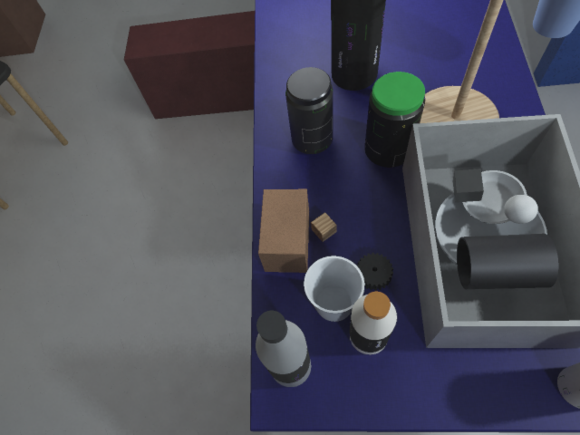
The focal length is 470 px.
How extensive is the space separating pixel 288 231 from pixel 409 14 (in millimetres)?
578

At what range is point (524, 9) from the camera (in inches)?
85.20

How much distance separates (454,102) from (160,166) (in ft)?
4.545

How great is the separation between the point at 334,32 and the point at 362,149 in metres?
0.205

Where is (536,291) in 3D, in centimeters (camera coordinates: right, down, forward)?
(35.0, 10.6, 69.5)

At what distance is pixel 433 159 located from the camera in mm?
778

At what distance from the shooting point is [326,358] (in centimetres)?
67.7

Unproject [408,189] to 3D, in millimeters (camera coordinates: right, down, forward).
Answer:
(188, -44, 764)

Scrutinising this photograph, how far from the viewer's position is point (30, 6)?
2.344 metres

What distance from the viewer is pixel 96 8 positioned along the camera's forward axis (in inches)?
97.23

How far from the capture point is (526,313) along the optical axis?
0.683 meters

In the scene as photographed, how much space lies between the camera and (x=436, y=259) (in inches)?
23.85

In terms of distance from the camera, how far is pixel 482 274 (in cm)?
60.3

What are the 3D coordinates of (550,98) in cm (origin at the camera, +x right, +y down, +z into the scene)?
(102.6, -47.1, 193.2)

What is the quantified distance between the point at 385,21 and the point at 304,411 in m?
0.766

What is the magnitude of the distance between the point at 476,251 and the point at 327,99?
31.2 cm

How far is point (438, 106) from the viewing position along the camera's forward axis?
2.776ft

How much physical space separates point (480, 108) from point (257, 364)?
574mm

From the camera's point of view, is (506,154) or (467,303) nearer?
(467,303)
